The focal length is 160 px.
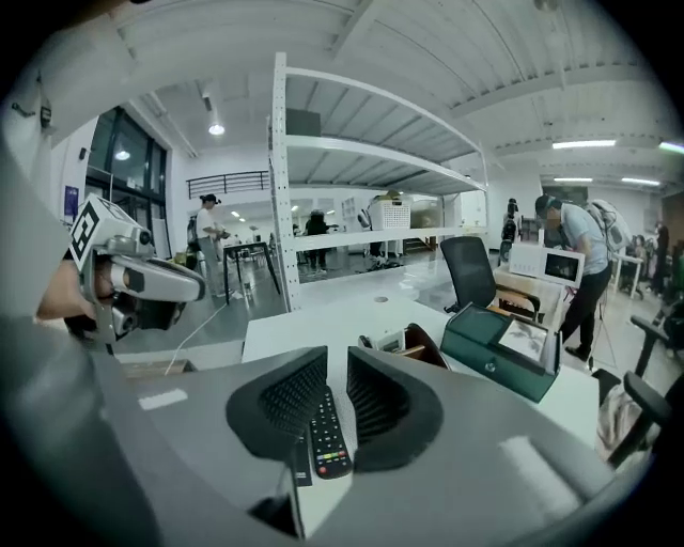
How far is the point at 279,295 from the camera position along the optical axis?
2125mm

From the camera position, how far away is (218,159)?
4522 millimetres

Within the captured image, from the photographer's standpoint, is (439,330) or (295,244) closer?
(439,330)

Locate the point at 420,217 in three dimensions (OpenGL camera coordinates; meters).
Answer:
(0.703, 0.442, -1.276)

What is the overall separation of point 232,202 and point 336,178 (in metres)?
5.929

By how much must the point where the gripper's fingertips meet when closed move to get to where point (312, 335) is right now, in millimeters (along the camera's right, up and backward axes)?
(-70, -143, -339)

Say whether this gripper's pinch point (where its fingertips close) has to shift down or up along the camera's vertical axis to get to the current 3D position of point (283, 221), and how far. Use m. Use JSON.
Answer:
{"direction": "up", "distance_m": 0.229}

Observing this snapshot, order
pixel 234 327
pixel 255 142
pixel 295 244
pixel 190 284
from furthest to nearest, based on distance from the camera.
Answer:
pixel 255 142 > pixel 234 327 > pixel 295 244 > pixel 190 284

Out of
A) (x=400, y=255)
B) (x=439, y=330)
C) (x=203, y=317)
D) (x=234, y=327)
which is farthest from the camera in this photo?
(x=400, y=255)

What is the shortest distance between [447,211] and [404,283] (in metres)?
1.379

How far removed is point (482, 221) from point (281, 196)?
17.410ft

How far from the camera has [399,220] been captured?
114.3 cm

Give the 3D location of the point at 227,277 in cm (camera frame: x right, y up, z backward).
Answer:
(-141.7, -11.0, -181.3)

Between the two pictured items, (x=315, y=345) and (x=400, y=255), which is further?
(x=400, y=255)

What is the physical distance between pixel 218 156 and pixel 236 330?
6750 millimetres

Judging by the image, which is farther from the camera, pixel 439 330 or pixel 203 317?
pixel 203 317

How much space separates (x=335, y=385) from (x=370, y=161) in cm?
103.8

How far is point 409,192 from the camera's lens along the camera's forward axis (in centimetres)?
158.7

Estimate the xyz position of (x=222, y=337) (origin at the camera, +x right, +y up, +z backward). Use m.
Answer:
(-1.012, -0.598, -1.172)

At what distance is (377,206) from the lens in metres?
1.164

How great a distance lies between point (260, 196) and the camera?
215.72 inches

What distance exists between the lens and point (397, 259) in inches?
152.78

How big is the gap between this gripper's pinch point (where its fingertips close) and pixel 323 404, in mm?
201

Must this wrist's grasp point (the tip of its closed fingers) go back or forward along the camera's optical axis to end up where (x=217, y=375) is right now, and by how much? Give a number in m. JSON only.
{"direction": "back", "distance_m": 0.060}

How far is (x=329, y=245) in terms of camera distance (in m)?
0.667

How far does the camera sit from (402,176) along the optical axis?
3.715 feet

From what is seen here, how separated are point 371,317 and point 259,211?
6303 millimetres
